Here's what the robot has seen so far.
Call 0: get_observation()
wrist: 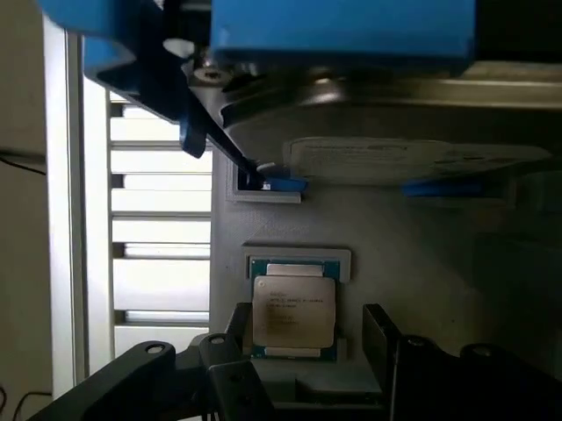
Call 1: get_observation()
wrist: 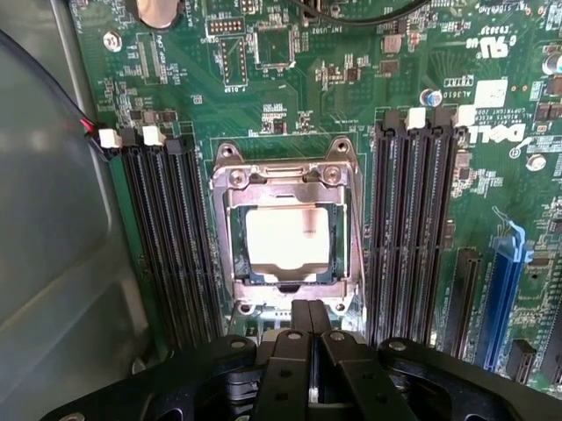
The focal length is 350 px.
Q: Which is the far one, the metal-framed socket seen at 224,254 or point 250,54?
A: the metal-framed socket seen at 224,254
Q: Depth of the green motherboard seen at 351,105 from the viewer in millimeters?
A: 160 mm or so.
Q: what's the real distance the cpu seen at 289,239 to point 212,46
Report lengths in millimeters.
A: My estimate is 99 mm.
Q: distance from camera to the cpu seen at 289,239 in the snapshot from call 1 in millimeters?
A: Depth: 180 mm.
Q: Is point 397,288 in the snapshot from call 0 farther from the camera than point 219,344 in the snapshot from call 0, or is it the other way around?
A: Point 397,288 in the snapshot from call 0 is the more distant one.
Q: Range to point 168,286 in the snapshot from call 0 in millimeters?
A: It's about 199 mm away.
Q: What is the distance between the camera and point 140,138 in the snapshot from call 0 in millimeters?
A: About 194 mm from the camera.
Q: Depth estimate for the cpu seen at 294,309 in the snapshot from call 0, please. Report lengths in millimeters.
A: Around 175 mm.
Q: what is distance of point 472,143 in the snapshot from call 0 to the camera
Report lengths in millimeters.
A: The camera is 67 mm from point 472,143 in the snapshot from call 0.
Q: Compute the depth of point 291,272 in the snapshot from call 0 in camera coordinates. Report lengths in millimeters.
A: 176 mm.
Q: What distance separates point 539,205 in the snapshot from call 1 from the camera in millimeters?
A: 173 mm from the camera.
